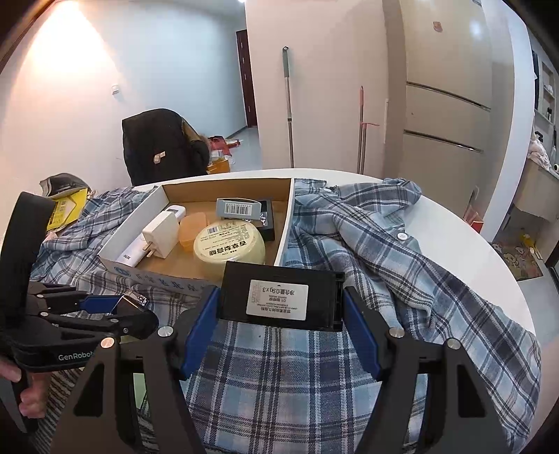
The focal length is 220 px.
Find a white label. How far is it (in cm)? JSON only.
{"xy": [277, 297], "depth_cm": 10.9}
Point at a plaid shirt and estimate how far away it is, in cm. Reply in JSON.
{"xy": [367, 251], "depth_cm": 21.1}
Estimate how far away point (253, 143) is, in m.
3.150
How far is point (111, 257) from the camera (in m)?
0.230
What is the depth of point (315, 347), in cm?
16.1
